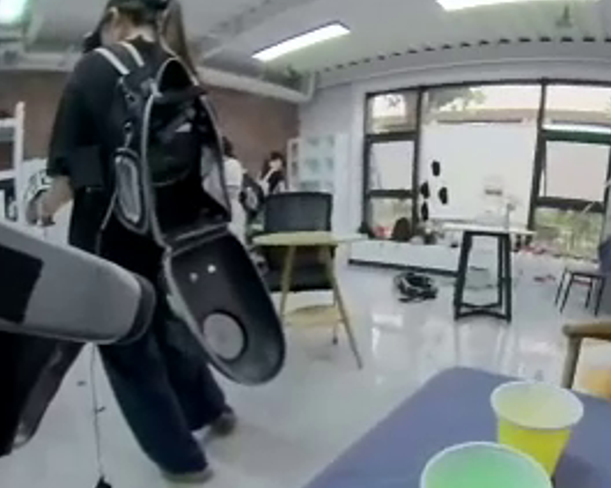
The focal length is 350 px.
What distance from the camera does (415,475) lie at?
241 millimetres

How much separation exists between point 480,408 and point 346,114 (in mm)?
5420

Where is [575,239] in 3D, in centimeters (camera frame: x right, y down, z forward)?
(288.7, -22.7, 317.2)

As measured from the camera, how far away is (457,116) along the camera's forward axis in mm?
4294

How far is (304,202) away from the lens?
2649 millimetres

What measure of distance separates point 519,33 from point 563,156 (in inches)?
57.69

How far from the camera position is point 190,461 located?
1214 millimetres

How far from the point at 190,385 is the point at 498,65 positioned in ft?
14.592

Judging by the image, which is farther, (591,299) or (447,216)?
(447,216)

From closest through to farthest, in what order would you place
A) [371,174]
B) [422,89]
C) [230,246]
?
[230,246], [422,89], [371,174]

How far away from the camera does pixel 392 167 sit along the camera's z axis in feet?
16.525

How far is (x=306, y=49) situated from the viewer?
4.731 meters

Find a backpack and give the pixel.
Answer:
[149,200]

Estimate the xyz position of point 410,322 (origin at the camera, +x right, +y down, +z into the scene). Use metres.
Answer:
(0.796, 0.603, 2.663)

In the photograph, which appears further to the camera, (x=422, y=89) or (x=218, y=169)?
(x=422, y=89)

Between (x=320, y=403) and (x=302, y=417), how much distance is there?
0.138 metres

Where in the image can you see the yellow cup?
[533,422]

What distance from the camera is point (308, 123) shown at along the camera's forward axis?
5.811 m

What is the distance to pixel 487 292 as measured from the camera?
126.09 inches
